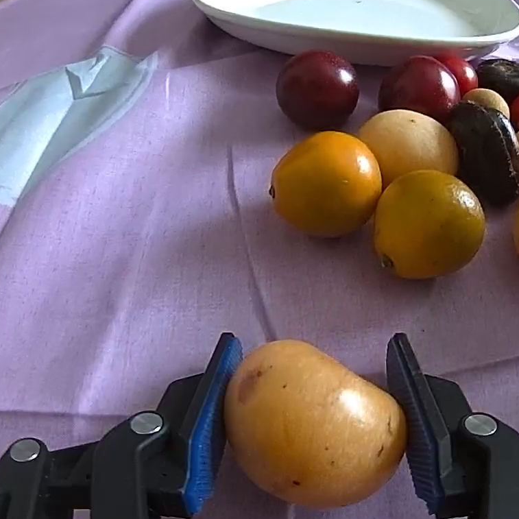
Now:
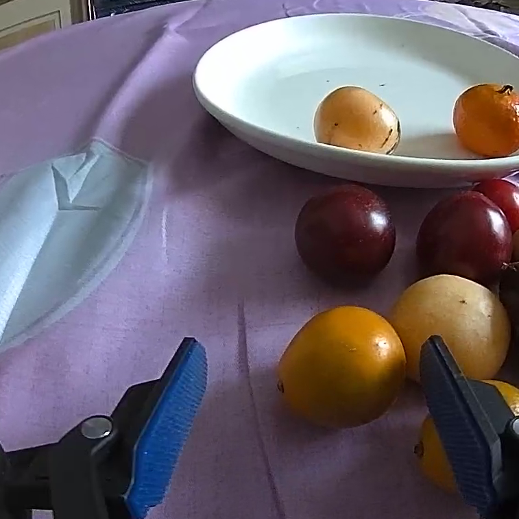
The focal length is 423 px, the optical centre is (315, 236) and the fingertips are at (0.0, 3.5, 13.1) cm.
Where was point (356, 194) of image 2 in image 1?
[327, 54]
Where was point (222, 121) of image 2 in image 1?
[217, 20]
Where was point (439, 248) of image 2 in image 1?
[396, 98]
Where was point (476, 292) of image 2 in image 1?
[424, 118]
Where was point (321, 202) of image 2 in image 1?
[296, 61]
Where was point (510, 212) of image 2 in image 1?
[461, 79]
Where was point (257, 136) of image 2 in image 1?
[246, 25]
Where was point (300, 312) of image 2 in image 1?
[278, 149]
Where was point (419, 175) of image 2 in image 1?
[382, 48]
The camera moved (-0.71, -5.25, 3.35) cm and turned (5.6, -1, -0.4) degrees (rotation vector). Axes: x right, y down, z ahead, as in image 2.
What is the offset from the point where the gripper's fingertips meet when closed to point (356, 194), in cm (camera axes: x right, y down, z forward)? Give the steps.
In image 1: (327, 54)
Lens distortion: too large to triangulate
Depth ≈ 16.6 cm
Right of the camera = (x − centre x) × depth ÷ focal length = (356 − 315) × 16.6 ÷ 423 = 1.6 cm
Down from the camera = (y − centre y) × depth ÷ focal length = (194 − 236) × 16.6 ÷ 423 = -1.6 cm
Offset = (right, down, depth) − fingertips = (1.6, -1.6, 16.6) − (0.0, 3.5, 13.1) = (1.6, -5.1, 3.5) cm
Would the fingertips close on that exact spot? no
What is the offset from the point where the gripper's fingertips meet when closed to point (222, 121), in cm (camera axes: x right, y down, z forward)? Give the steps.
In image 1: (217, 20)
Lens distortion: too large to triangulate
Depth ≈ 20.6 cm
Right of the camera ≈ -4.7 cm
Down from the camera ≈ -5.9 cm
Offset = (right, down, depth) − fingertips = (-4.7, -5.9, 20.6) − (0.0, 3.5, 13.1) = (-4.7, -9.4, 7.5) cm
Would the fingertips close on that exact spot? no
